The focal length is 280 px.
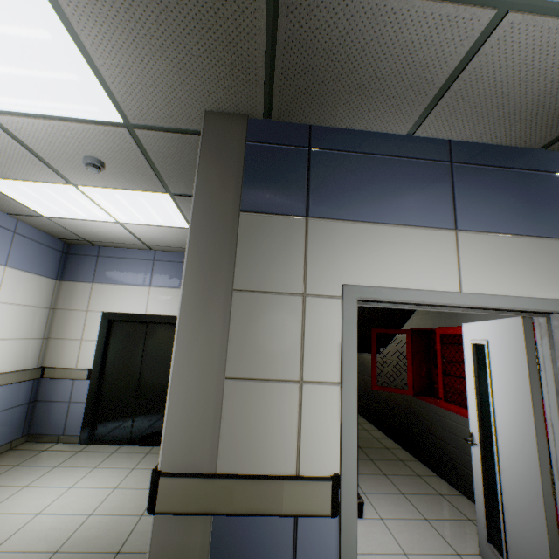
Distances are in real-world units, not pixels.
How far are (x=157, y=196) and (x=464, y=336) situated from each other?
3601 mm

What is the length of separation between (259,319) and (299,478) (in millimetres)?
846

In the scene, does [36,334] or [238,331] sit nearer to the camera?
[238,331]

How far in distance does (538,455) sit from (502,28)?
2.47 meters

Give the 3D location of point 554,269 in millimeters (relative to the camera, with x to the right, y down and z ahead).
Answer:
(1823, -67, 1854)

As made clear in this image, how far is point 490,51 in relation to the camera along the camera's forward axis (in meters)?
1.38

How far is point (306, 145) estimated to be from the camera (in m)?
1.89

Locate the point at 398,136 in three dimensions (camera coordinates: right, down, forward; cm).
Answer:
(84, -100, 196)

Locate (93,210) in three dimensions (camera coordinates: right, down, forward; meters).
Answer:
(-2.37, -0.87, 3.56)

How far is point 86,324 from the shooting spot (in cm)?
485

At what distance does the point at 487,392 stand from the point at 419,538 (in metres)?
1.62

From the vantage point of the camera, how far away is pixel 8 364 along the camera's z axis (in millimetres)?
4027

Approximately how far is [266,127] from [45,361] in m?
5.32

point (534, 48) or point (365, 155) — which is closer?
point (534, 48)

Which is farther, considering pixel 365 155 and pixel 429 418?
pixel 429 418

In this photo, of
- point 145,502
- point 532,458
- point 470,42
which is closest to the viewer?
point 470,42

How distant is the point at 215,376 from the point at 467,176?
6.93 feet

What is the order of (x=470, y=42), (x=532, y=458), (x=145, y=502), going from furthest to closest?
(x=145, y=502) → (x=532, y=458) → (x=470, y=42)

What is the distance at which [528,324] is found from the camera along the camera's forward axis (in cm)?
200

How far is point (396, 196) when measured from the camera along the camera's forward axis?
1.87m

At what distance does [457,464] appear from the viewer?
12.2ft

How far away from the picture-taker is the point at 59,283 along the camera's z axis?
16.2ft

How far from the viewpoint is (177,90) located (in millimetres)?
1709
